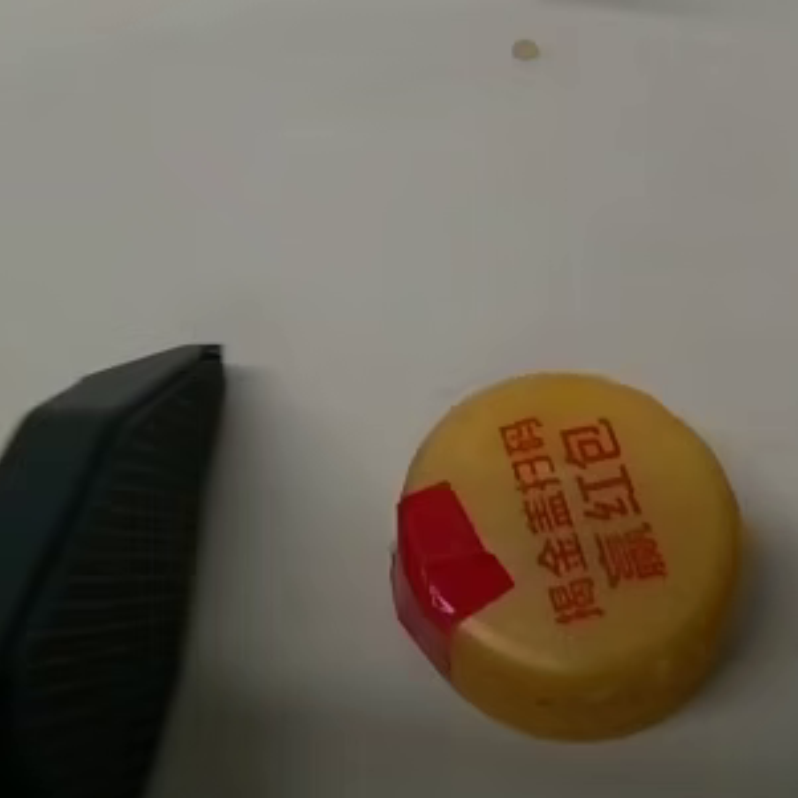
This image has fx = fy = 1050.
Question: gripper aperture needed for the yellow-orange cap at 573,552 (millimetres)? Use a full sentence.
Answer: The breadth of the yellow-orange cap at 573,552 is about 29 mm.

